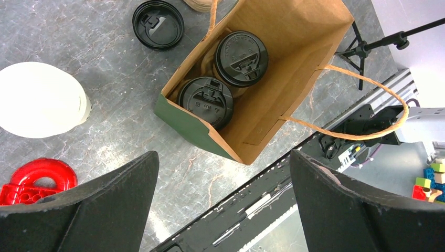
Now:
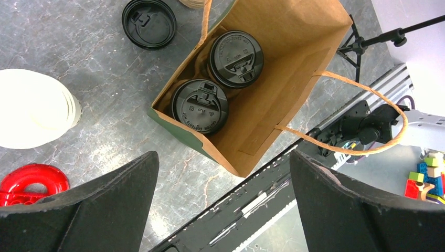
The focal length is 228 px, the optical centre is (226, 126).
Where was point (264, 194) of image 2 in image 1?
[268, 195]
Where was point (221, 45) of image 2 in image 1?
[227, 45]
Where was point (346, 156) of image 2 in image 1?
[351, 159]
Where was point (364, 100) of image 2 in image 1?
[368, 103]
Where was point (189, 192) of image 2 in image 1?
[193, 191]
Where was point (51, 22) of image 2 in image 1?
[65, 24]
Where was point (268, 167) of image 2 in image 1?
[273, 168]
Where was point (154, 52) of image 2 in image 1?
[161, 53]
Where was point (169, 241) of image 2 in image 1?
[172, 240]
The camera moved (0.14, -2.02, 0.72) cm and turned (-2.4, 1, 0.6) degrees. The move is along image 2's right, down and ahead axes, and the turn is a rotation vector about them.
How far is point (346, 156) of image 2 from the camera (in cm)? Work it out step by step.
In image 1: (351, 159)
Lens distortion: small
Without the rotation = (351, 159) rotated by (2.4, -1, -0.6) degrees = (346, 148)
Disparity in y = 148 − 156 = -8 px, too small to triangulate
Estimated depth ≈ 61.5 cm
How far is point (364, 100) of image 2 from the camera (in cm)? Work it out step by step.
In image 1: (368, 103)
Lens distortion: small
Without the rotation = (368, 103) rotated by (2.4, -1, -0.6) degrees = (363, 92)
Disparity in y = 92 − 100 = -8 px, too small to triangulate
Estimated depth ≈ 63.3 cm
